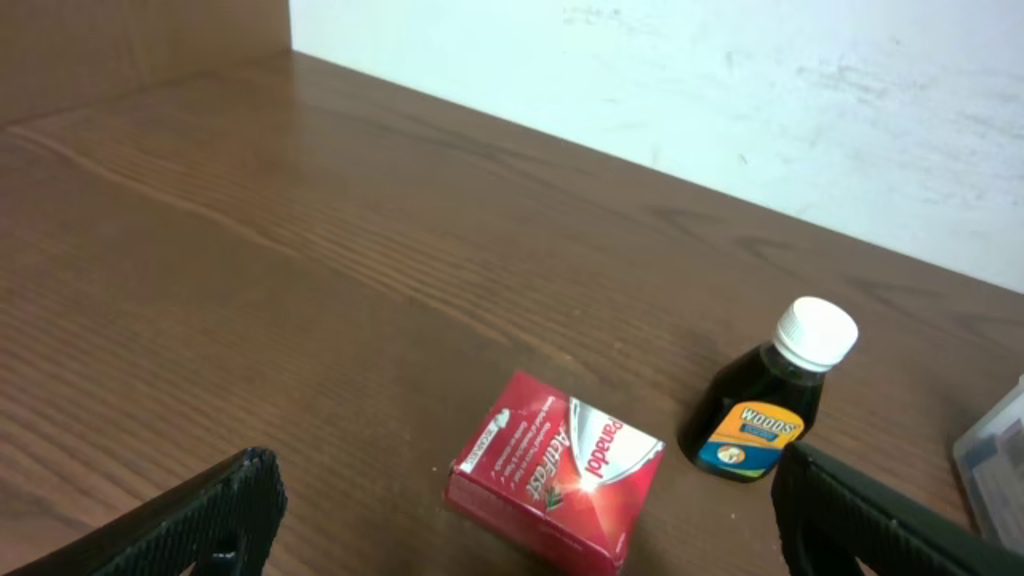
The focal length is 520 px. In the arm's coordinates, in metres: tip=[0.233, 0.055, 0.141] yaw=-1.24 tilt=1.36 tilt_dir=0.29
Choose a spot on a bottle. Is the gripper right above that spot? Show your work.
Bottle: pixel (756, 413)
Where the gripper would land: below the image
Offset right in the image: about 0.144 m
Offset up in the image: about 0.111 m
Image right, in the arm's axes = (cos(yaw), sin(yaw)) = (cos(-1.24), sin(-1.24)) = (0.325, -0.946)
Image up, in the arm's axes = (-sin(yaw), cos(yaw)) = (0.946, 0.325)
Move = offset right * image right + offset up * image up = 0.144 * (0.325, -0.946) + 0.111 * (0.946, 0.325) = (0.152, -0.100) m
New position = tip + move = (0.233, 0.055) + (0.152, -0.100) = (0.385, -0.045) m
Distance to move = sqrt(0.152^2 + (-0.100)^2) = 0.182 m
Lined up (within 0.02 m)? 0.182 >= 0.02, so no
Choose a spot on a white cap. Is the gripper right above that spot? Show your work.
White cap: pixel (816, 333)
Where the gripper would land: below the image
Offset right in the image: about 0.147 m
Offset up in the image: about 0.116 m
Image right, in the arm's axes = (cos(yaw), sin(yaw)) = (cos(-1.24), sin(-1.24)) = (0.325, -0.946)
Image up, in the arm's axes = (-sin(yaw), cos(yaw)) = (0.946, 0.325)
Move = offset right * image right + offset up * image up = 0.147 * (0.325, -0.946) + 0.116 * (0.946, 0.325) = (0.158, -0.101) m
New position = tip + move = (0.233, 0.055) + (0.158, -0.101) = (0.391, -0.046) m
Distance to move = sqrt(0.158^2 + (-0.101)^2) = 0.188 m
Lined up (within 0.02 m)? 0.188 >= 0.02, so no
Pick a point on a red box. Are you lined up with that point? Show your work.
Red box: pixel (552, 469)
Where the gripper would land: below the image
Offset right in the image: about 0.044 m
Offset up in the image: about 0.083 m
Image right, in the arm's axes = (cos(yaw), sin(yaw)) = (cos(-1.24), sin(-1.24)) = (0.325, -0.946)
Image up, in the arm's axes = (-sin(yaw), cos(yaw)) = (0.946, 0.325)
Move = offset right * image right + offset up * image up = 0.044 * (0.325, -0.946) + 0.083 * (0.946, 0.325) = (0.093, -0.015) m
New position = tip + move = (0.233, 0.055) + (0.093, -0.015) = (0.326, 0.040) m
Distance to move = sqrt(0.093^2 + (-0.015)^2) = 0.094 m
Lined up (within 0.02 m)? 0.094 >= 0.02, so no
